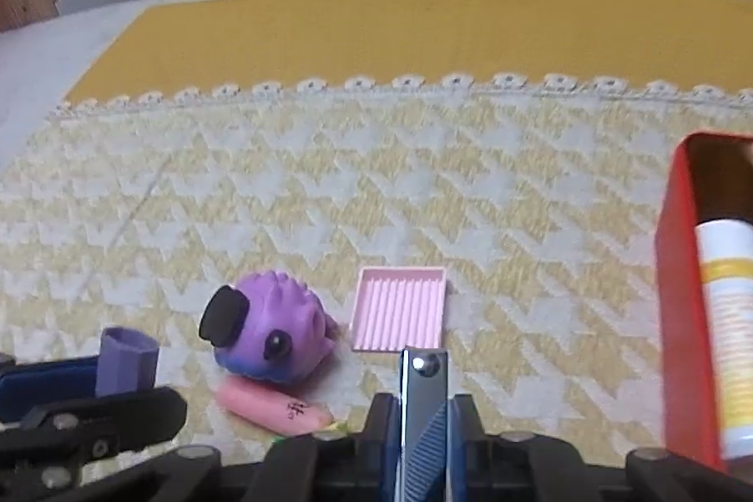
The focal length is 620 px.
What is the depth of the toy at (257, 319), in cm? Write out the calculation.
Physical size ≈ 5.2 cm
Opposite edges: (223, 286), (310, 372)
Size in pixels = √((310 - 223)² + (372 - 286)²) = 122 px
Distance from the camera = focal length · physical size / size in pixels = 620 · 5.2 / 122 = 26.4 cm
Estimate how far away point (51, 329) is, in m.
0.313
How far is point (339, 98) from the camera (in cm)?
42.1
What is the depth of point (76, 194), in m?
0.390
